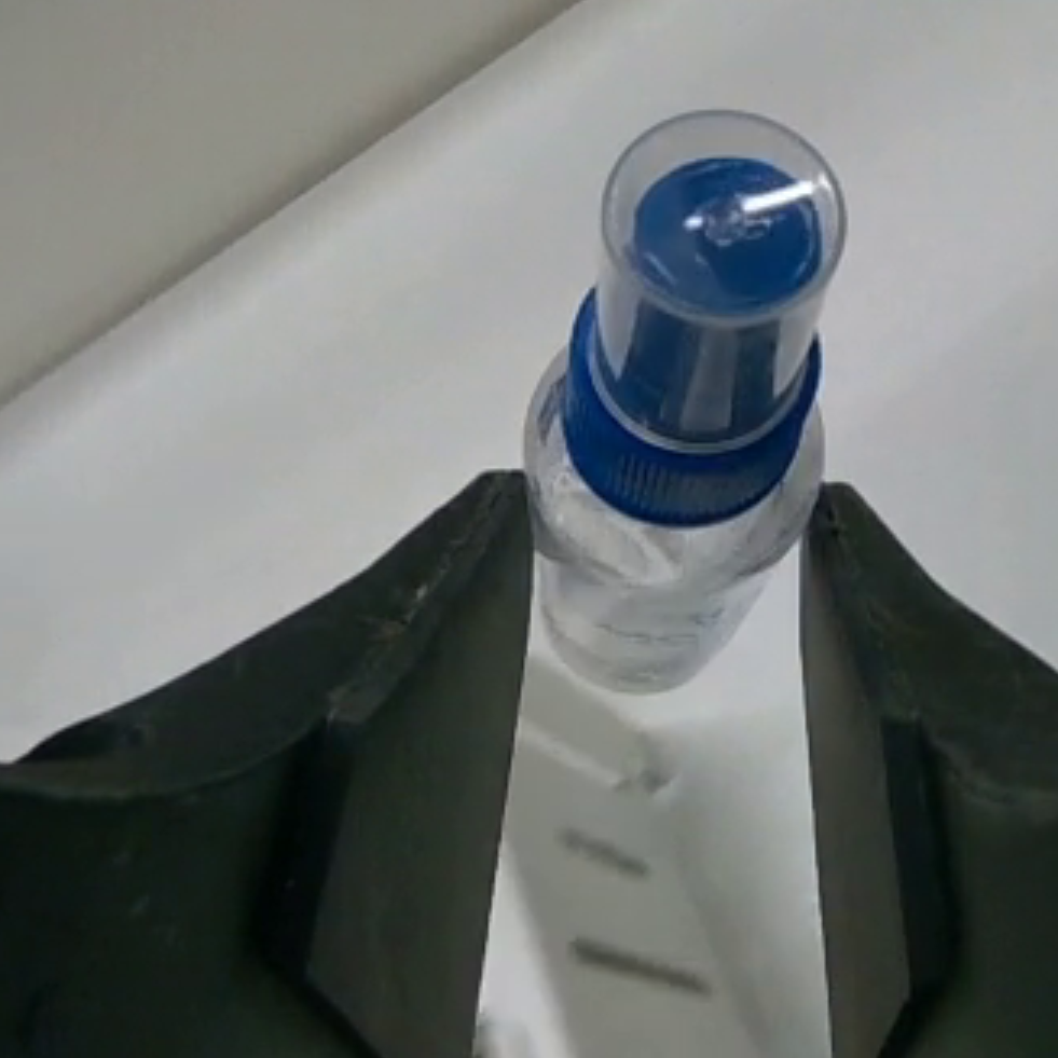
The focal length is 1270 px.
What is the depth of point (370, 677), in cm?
8.6
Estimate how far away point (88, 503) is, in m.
0.579
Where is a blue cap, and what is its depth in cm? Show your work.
Pixel: (690, 402)
Endpoints: (591, 297), (813, 339)
Apparent size = √((813 - 591)² + (339 - 297)²) = 226 px
Actual size ≈ 2.0 cm
Depth = focal length × actual size / apparent size = 1270 × 2.0 / 226 = 11.2 cm
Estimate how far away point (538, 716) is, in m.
0.358
